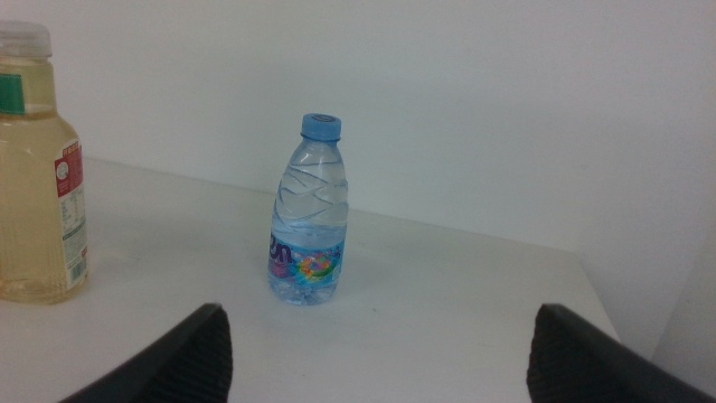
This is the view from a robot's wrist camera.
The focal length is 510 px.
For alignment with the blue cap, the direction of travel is left.
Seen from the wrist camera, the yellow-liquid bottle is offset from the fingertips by 242 mm left.
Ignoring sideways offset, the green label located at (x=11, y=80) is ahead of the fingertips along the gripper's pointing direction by 241 mm.
